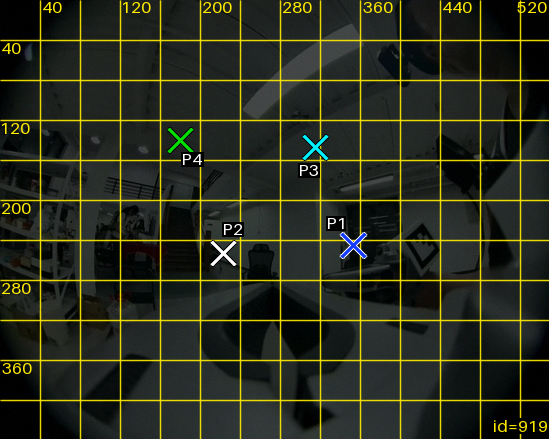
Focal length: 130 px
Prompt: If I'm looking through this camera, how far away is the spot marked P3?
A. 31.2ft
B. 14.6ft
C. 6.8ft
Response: C.

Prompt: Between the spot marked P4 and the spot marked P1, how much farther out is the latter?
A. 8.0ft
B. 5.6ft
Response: A.

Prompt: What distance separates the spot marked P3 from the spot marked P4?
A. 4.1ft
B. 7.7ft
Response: B.

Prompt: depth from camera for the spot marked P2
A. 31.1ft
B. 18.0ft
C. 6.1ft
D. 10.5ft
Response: B.

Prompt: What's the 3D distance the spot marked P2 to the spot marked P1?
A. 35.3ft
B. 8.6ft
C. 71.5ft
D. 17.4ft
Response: D.

